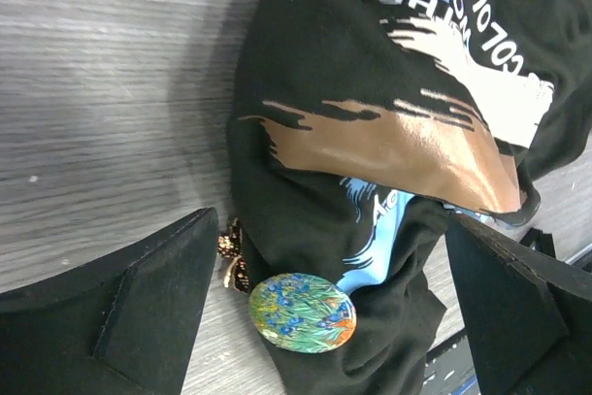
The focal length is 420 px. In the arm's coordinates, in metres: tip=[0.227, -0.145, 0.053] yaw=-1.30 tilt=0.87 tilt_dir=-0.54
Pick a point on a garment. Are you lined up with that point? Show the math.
Garment: pixel (378, 134)
Where the gripper would land, going straight down: (304, 203)
Offset right in the picture: about 0.011 m
Offset up in the picture: about 0.030 m
Picture right, in the arm's axes = (cos(yaw), sin(yaw)) = (cos(-1.30), sin(-1.30)) = (0.267, -0.964)
Picture up, in the arm's axes = (-sin(yaw), cos(yaw)) = (0.964, 0.267)
Move = offset right * picture right + offset up * picture up = 0.011 * (0.267, -0.964) + 0.030 * (0.964, 0.267) = (0.032, -0.003) m
New position = tip + move = (0.227, -0.145) + (0.032, -0.003) = (0.259, -0.148) m
Length of the move = sqrt(0.032^2 + (-0.003)^2) = 0.032 m
Lined up (within 0.02 m)? 0.032 >= 0.02, so no
